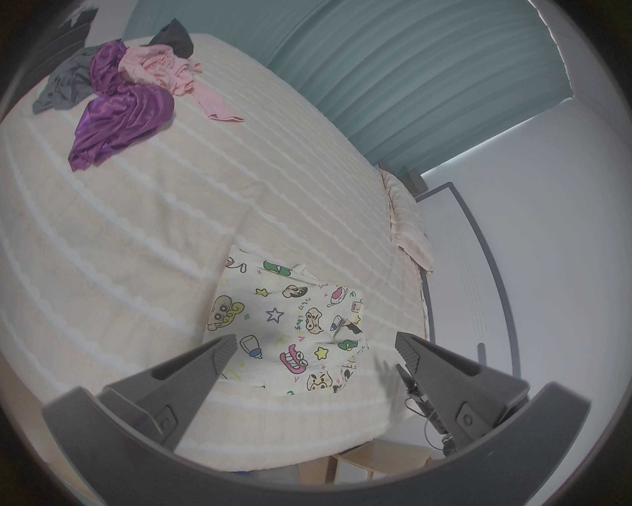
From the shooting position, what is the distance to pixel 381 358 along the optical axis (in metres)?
0.419

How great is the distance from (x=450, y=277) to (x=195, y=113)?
1305mm

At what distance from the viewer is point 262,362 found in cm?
19.3

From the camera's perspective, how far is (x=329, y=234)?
1.472 feet

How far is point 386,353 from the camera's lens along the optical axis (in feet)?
1.460

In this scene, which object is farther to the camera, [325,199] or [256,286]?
[325,199]

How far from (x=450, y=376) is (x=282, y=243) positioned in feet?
1.038

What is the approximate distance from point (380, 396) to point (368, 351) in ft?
0.477

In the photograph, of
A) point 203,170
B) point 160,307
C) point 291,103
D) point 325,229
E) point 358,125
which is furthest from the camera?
point 358,125

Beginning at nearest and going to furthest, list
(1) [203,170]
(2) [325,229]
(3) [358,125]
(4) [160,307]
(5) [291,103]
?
(4) [160,307]
(1) [203,170]
(2) [325,229]
(5) [291,103]
(3) [358,125]

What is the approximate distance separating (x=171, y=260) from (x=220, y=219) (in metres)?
0.103

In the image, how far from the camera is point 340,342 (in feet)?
0.941

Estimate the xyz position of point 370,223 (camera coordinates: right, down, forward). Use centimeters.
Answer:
(22.1, -11.9, 66.1)

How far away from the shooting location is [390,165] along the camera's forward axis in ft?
4.778

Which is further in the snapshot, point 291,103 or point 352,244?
point 291,103

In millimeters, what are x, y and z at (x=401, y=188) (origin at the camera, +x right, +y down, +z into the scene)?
(591, -446, 1054)

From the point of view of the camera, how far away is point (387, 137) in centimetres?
120.1

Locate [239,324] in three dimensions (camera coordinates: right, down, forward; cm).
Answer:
(-9.4, 9.0, 19.5)

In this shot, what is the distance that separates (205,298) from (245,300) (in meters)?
0.059

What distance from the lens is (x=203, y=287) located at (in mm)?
209

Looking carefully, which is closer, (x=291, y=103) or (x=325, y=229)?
(x=325, y=229)

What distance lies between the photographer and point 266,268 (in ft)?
0.835

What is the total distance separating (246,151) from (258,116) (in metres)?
0.207
